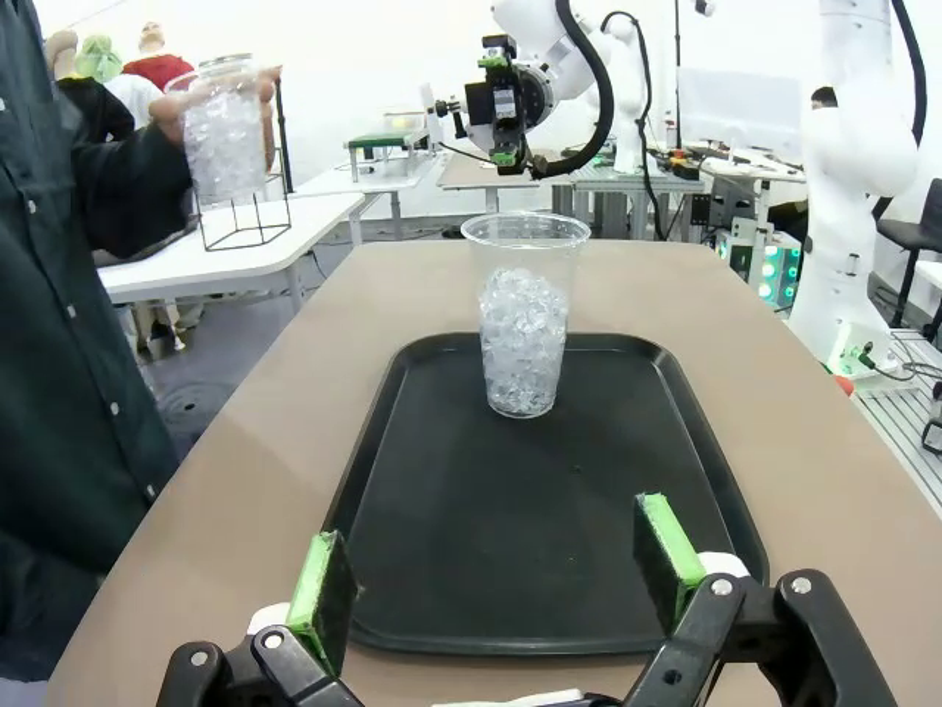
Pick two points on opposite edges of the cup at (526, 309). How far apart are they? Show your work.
Real span ≈ 16.0 cm
Edge pixels: (526, 212), (526, 417)
Span in the image = 417 − 212 = 205 px
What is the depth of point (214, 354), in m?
2.54
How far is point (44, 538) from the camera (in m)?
0.32
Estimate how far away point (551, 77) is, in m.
0.60
